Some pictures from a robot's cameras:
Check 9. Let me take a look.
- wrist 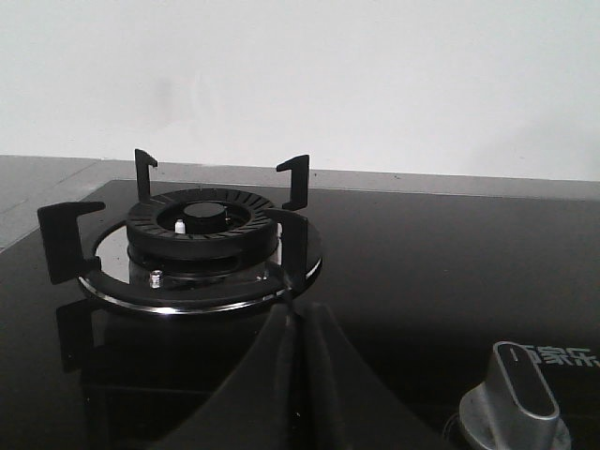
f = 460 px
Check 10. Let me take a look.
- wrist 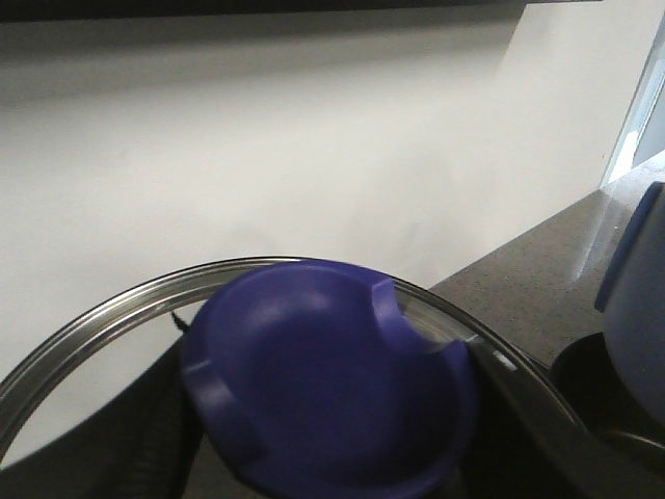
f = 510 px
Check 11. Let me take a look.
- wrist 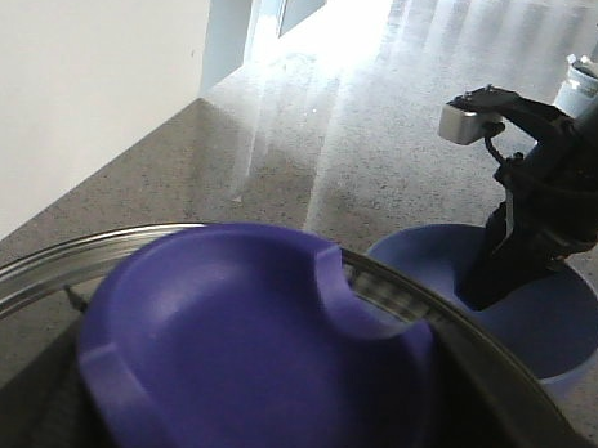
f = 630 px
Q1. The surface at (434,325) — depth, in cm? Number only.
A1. 11.4

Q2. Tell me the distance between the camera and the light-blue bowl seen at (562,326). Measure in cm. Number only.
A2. 43.4

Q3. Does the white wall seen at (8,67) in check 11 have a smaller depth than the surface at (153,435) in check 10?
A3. No.

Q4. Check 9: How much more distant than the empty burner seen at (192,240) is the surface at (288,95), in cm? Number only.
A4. 27.5

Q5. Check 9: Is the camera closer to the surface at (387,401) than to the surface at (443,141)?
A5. Yes.

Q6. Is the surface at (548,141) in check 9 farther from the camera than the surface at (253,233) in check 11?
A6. Yes.

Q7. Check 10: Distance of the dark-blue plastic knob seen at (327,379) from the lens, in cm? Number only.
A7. 11.1

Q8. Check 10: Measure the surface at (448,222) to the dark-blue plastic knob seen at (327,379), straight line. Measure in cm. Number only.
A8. 43.2

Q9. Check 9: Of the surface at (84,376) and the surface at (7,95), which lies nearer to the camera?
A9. surface at (84,376)

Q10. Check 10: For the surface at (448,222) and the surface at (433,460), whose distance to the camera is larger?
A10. surface at (448,222)

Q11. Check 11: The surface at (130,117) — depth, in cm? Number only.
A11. 61.4

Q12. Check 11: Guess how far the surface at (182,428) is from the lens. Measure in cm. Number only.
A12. 10.2

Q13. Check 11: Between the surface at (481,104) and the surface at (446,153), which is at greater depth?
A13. surface at (446,153)

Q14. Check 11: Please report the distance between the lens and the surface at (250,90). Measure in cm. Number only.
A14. 82.3

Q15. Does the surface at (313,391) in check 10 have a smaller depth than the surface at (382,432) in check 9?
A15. No.

